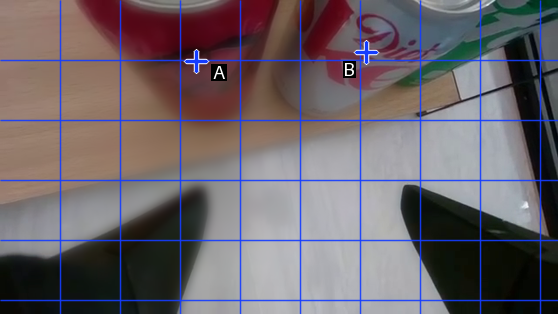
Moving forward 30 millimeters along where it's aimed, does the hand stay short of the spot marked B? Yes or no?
no
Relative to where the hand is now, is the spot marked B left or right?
right
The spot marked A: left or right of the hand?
left
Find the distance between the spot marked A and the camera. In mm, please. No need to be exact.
92 millimeters
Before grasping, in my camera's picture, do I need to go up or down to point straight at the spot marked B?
up
